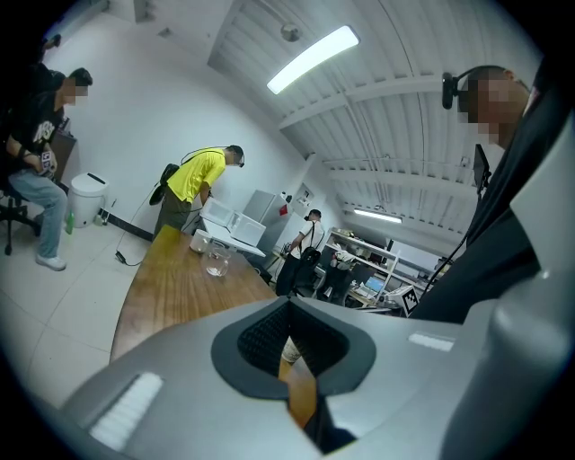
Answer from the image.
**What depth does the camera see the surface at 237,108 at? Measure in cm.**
164.8

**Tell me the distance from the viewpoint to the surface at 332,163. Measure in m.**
2.682

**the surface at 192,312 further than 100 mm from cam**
Yes

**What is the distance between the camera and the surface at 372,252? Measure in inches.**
130.9

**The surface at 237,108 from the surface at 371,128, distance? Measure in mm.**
2027

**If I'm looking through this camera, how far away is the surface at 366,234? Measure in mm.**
4158

